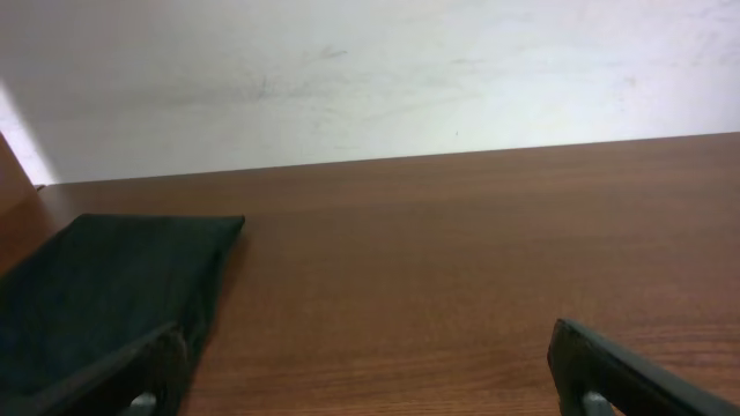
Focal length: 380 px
> Side offset from my fingertips to the dark folded garment at (105,288), in centimetres? A rough figure will do.
left: 25
